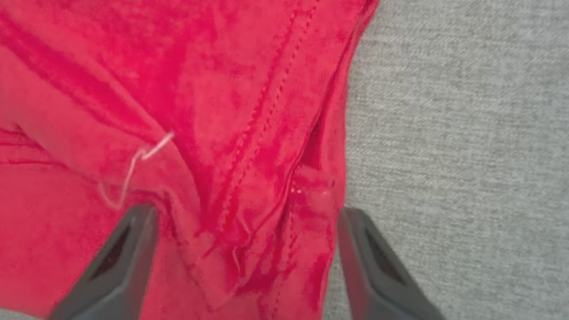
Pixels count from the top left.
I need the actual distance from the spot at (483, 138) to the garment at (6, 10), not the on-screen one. 15.3 cm.
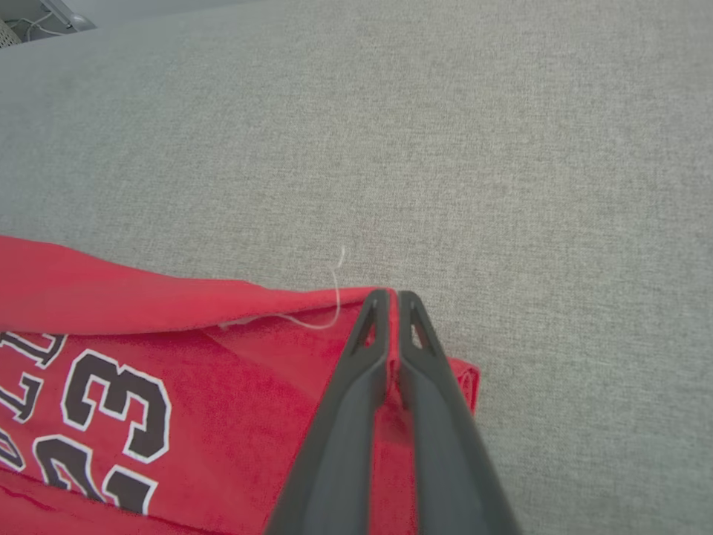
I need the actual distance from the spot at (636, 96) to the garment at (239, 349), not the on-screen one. 24.8 cm.
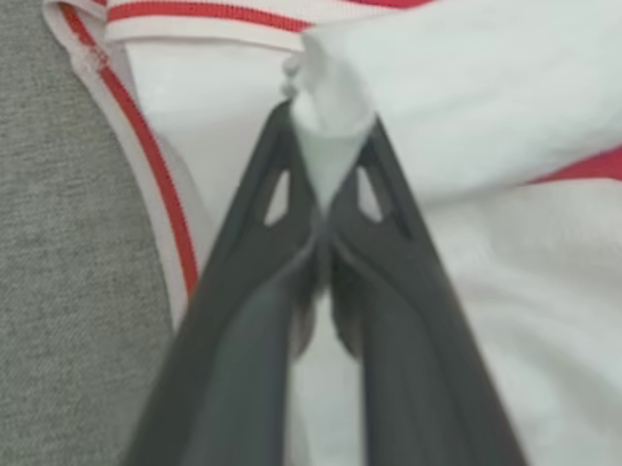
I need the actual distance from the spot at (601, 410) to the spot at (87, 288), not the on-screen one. 12.0 cm.
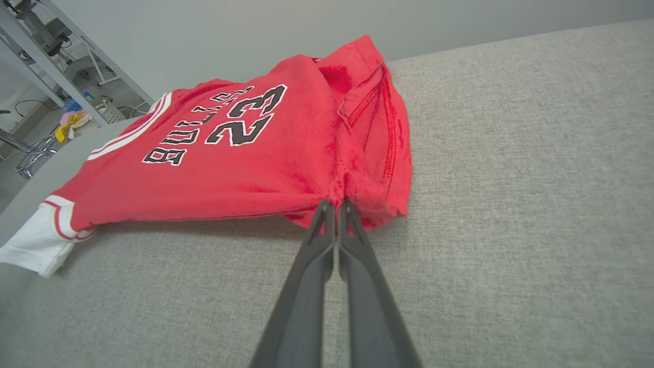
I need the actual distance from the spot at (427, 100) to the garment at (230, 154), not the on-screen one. 17.4 cm.
